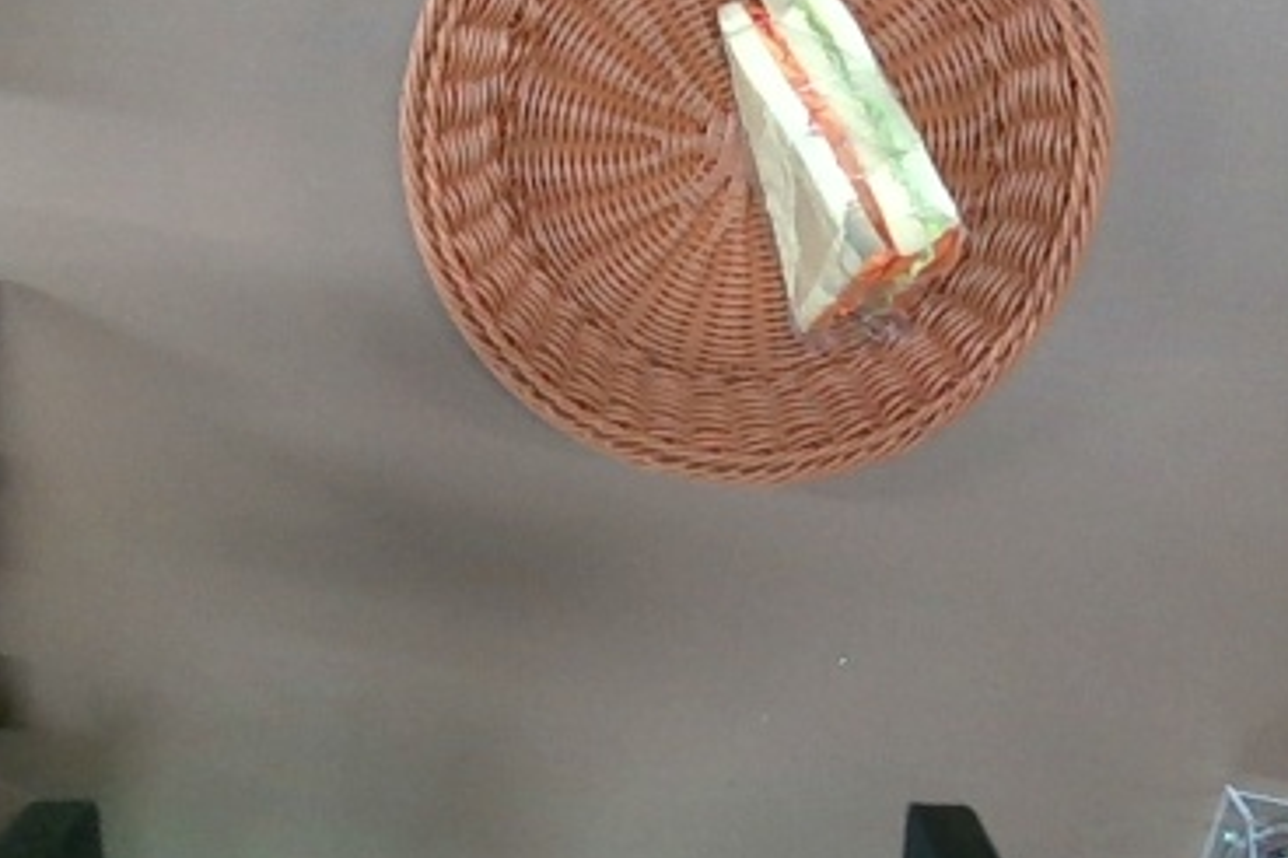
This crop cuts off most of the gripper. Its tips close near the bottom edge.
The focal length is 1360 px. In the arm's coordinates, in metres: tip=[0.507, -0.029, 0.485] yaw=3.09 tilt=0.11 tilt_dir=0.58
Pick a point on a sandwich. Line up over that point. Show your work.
Sandwich: pixel (831, 159)
Going straight down, the gripper lands at: (673, 268)
Offset right in the image ≈ 0.064 m
Offset up in the image ≈ 0.054 m
Image right, in the arm's axes = (cos(yaw), sin(yaw)) = (cos(3.09), sin(3.09)) = (-0.999, 0.052)
Image up, in the arm's axes = (-sin(yaw), cos(yaw)) = (-0.052, -0.999)
Move = offset right · image right + offset up · image up = 0.064 · (-0.999, 0.052) + 0.054 · (-0.052, -0.999) = (-0.067, -0.051) m
Goal = tip + move = (0.507, -0.029) + (-0.067, -0.051) = (0.440, -0.080) m
Distance to move = √((-0.067)² + (-0.051)²) = 0.084 m
Lined up to begin with (within 0.02 m)? 0.084 ≥ 0.02, so no
